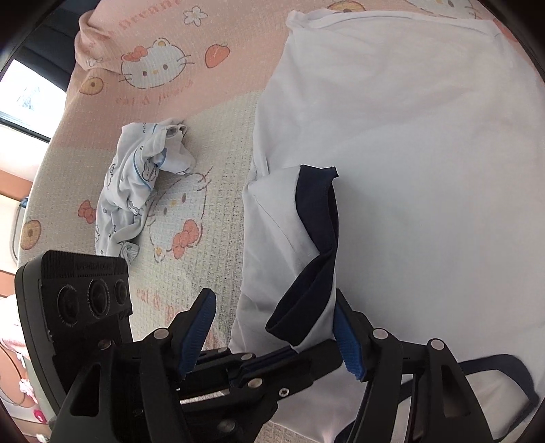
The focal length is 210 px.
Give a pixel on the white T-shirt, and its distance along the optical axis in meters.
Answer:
(409, 136), 0.112 meters

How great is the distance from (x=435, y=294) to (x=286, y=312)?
0.289 feet

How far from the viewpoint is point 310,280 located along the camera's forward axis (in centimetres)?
10.1

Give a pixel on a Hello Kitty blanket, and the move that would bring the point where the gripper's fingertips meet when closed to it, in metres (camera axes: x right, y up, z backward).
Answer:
[211, 143], offset (-0.077, 0.150, -0.109)

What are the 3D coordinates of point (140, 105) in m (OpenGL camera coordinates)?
(-0.325, 0.315, -0.363)

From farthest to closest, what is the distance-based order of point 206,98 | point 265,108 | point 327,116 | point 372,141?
1. point 206,98
2. point 265,108
3. point 327,116
4. point 372,141

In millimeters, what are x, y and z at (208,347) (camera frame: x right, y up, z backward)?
(-61, -110, -174)

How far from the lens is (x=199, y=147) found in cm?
25.0

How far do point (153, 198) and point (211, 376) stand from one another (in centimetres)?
28.0

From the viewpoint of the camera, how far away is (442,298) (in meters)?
0.09

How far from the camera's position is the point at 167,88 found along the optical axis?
36.9cm

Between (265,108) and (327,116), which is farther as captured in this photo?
(265,108)

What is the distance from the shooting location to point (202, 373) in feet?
0.28

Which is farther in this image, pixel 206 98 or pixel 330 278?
pixel 206 98

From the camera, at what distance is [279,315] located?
100 mm

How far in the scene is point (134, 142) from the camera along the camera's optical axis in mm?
192

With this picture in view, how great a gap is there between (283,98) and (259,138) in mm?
53

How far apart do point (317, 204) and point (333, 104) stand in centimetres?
11.2

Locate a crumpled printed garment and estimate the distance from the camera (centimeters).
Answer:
[136, 184], 20.1 centimeters

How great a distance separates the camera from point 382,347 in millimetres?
66
